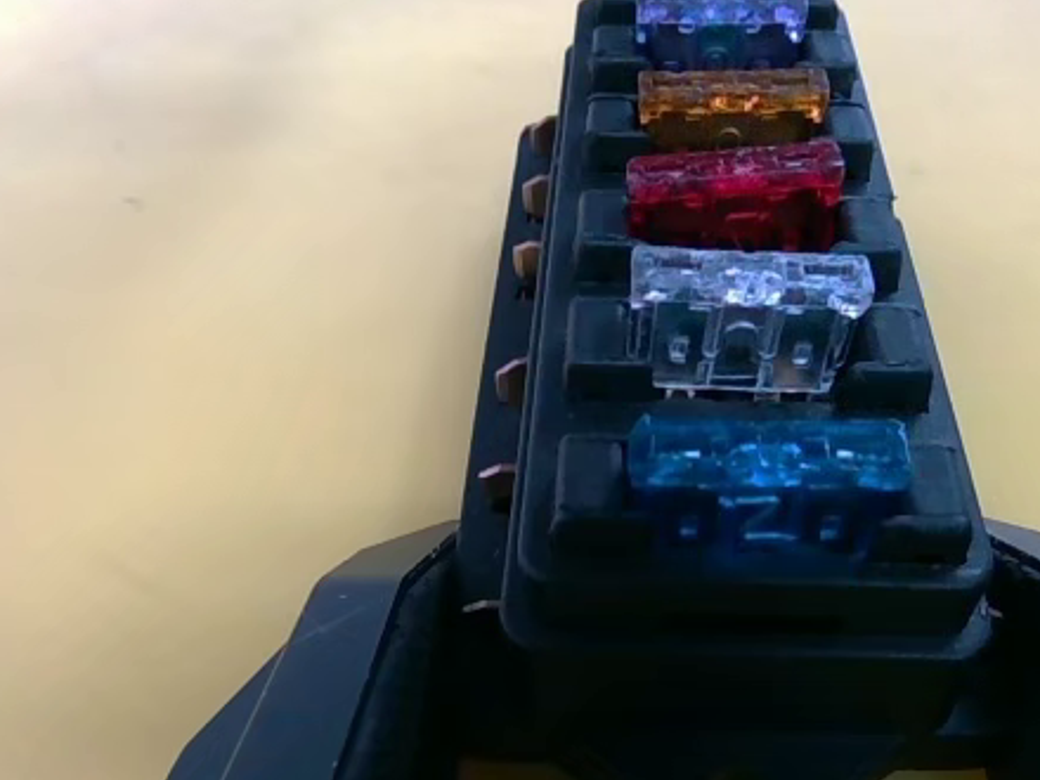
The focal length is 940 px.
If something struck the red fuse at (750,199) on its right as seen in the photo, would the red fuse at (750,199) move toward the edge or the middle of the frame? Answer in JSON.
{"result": "the middle"}
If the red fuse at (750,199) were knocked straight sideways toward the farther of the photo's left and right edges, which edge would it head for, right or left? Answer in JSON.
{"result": "left"}
